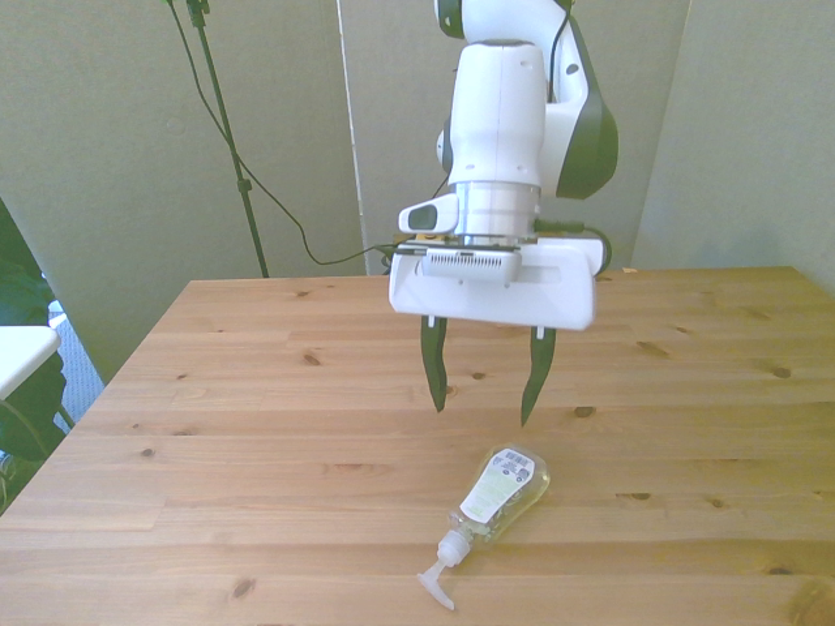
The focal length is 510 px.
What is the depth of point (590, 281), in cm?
44.0
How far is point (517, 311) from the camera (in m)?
0.47
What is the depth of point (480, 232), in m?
0.45
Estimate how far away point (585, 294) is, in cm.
44.2
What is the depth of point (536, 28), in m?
0.59
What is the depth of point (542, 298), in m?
0.46
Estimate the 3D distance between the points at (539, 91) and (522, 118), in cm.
3.2
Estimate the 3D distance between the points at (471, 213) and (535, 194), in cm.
6.1
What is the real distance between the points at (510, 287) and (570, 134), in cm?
17.1
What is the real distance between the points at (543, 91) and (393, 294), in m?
0.23
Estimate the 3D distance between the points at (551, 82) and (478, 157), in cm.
24.6
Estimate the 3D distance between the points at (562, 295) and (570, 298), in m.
0.007
